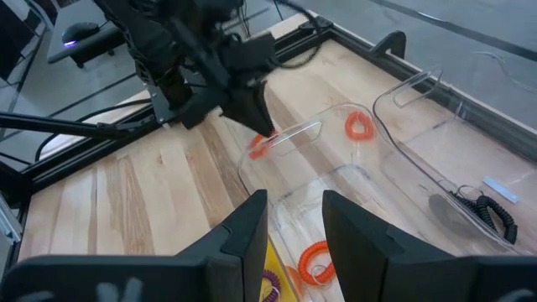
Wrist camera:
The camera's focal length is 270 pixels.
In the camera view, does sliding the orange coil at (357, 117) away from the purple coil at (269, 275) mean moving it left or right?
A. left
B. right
B
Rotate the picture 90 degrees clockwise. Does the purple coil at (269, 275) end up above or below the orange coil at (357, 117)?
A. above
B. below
A
